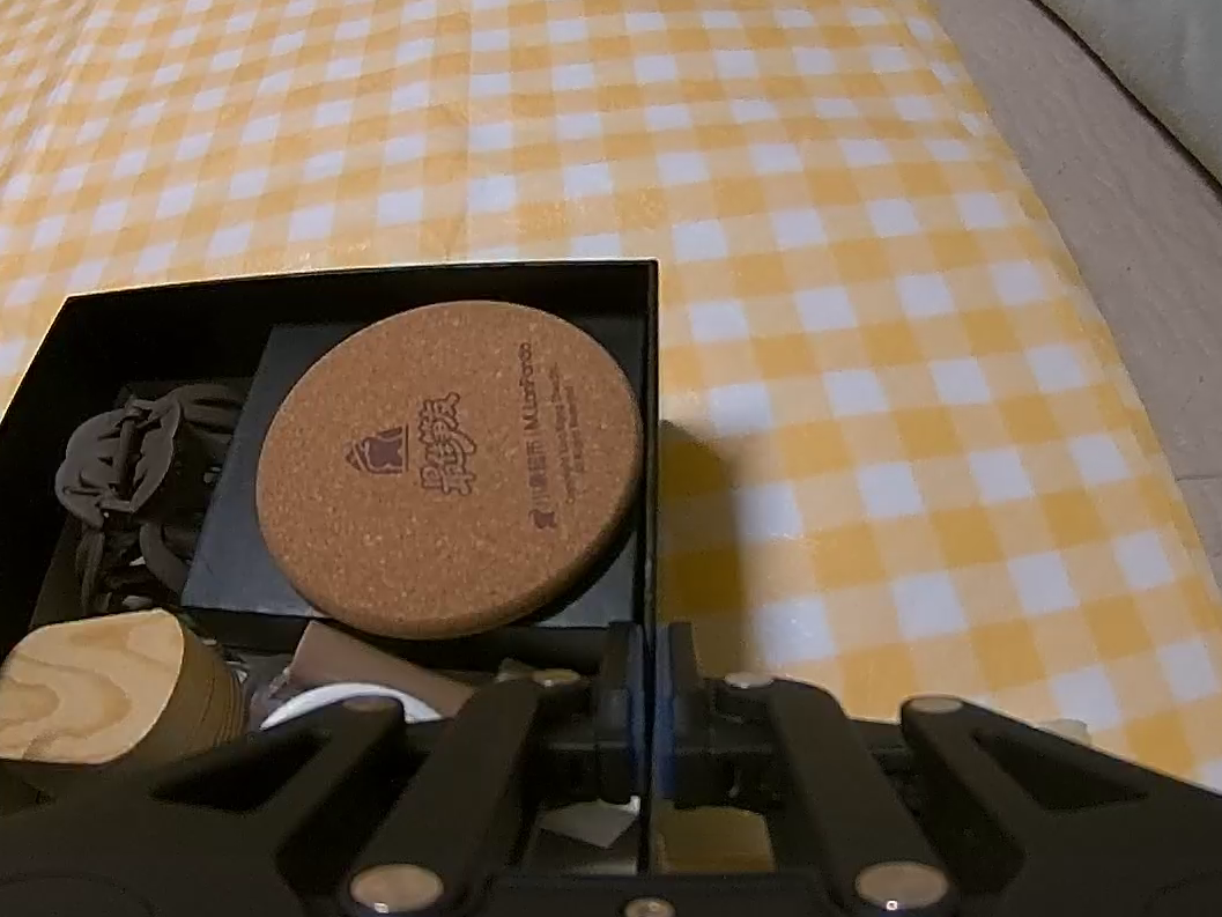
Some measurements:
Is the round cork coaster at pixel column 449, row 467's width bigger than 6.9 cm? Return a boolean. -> true
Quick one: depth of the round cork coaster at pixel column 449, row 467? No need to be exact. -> 20 cm
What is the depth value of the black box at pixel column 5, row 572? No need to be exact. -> 20 cm
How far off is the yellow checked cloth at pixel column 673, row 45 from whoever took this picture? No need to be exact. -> 39 cm
